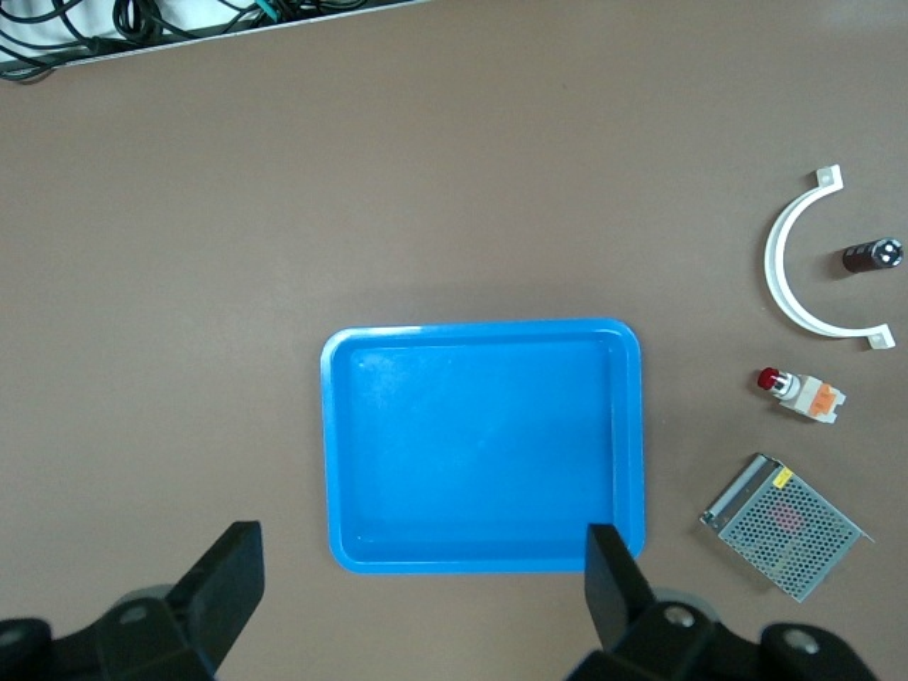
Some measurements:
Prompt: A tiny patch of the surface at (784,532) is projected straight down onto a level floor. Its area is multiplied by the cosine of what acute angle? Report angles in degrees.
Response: 1

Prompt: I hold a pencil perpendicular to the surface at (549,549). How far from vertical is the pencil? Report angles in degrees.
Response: 61

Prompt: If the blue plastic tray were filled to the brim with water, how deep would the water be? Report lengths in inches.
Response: 1

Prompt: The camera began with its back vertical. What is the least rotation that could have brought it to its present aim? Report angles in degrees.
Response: 87

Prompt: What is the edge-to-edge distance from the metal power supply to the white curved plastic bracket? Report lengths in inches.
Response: 5

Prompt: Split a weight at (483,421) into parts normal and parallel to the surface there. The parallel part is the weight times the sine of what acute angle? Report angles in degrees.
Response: 0

